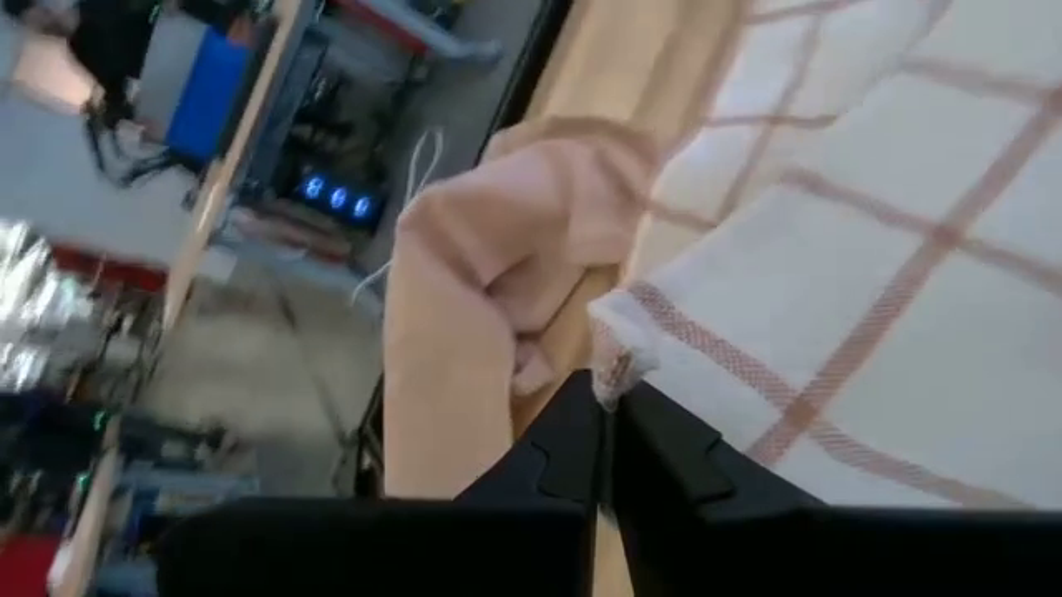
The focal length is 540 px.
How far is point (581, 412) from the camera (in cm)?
8.2
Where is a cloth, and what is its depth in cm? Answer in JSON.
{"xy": [506, 231], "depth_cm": 35.9}
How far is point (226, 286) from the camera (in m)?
4.984
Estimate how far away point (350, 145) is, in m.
3.293
